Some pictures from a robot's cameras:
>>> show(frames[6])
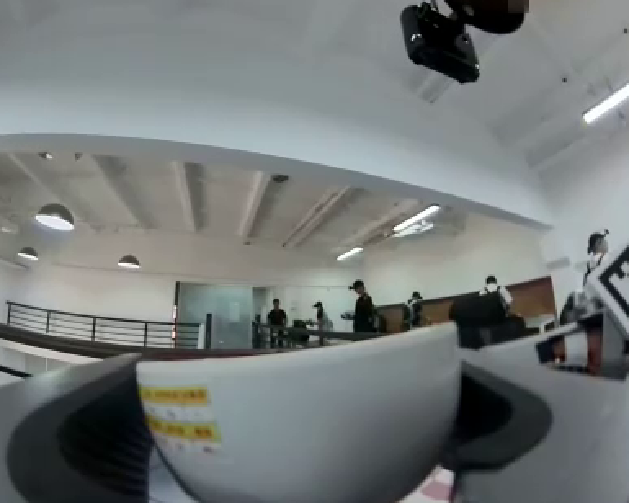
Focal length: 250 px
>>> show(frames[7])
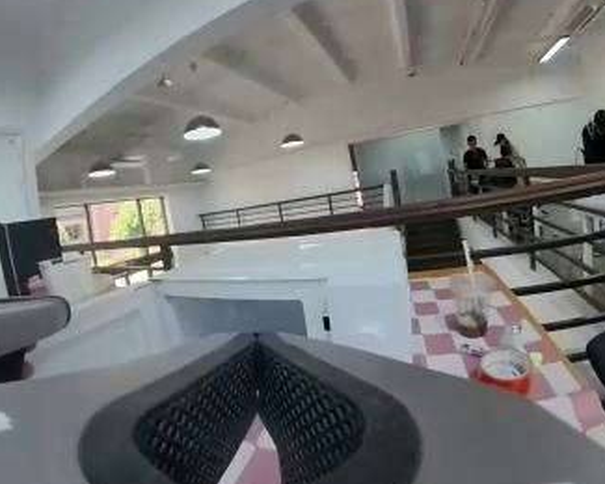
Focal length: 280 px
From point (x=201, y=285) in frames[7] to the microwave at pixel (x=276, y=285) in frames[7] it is 0.14 m.
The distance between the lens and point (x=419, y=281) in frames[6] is 6.06 m.
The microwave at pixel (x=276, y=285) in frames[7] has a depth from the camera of 0.41 m.
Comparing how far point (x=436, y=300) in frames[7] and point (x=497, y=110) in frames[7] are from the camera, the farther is point (x=497, y=110) in frames[7].
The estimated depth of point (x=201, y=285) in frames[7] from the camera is 0.46 m.
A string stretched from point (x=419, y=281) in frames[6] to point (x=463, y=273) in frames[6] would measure 1.17 m.
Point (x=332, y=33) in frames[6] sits 1.89 m from the camera.
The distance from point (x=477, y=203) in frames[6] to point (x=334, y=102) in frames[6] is 1.79 m.
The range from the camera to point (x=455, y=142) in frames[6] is 2.49 m.
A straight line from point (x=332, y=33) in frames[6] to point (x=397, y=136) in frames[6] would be 1.22 m long.
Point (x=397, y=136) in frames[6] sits 2.07 m from the camera.
